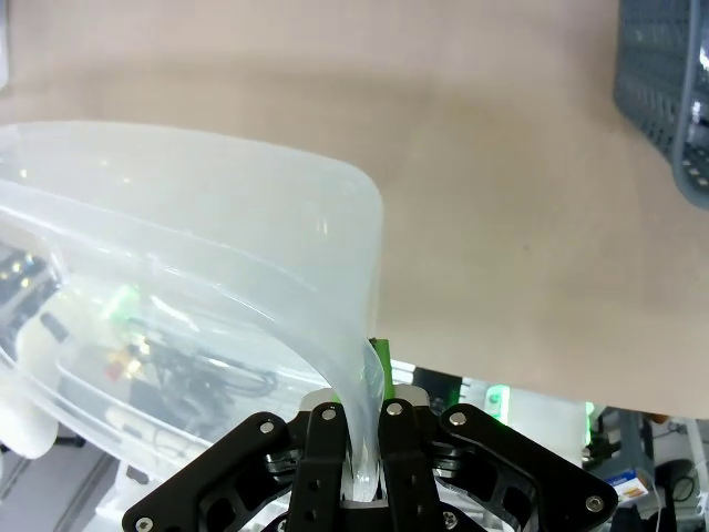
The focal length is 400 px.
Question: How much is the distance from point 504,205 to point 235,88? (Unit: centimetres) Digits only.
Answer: 23.0

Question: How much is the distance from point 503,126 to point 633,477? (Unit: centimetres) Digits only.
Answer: 154.7

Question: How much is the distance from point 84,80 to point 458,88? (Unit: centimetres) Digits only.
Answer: 36.2

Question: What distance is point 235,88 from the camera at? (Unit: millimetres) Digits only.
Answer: 289

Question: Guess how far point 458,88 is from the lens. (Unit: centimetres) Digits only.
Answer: 24.9

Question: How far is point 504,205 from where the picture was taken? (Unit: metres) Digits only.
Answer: 0.288

